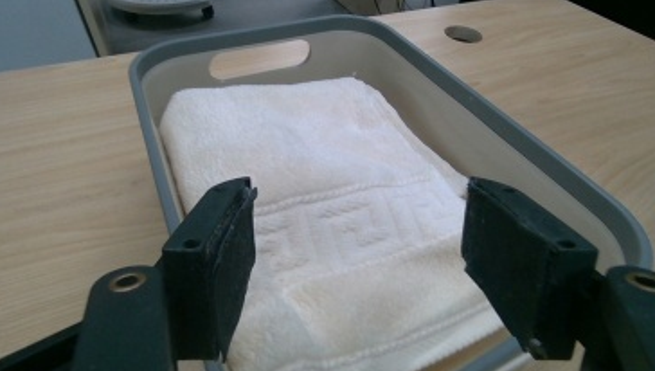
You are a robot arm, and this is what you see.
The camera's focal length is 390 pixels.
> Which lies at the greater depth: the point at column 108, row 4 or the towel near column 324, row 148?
the point at column 108, row 4
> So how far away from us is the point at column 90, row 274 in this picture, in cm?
24 centimetres
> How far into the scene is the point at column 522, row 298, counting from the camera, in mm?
78 millimetres
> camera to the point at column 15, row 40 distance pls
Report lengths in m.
1.10 metres
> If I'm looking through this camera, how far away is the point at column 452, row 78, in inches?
10 inches
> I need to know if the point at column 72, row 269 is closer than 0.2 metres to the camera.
no
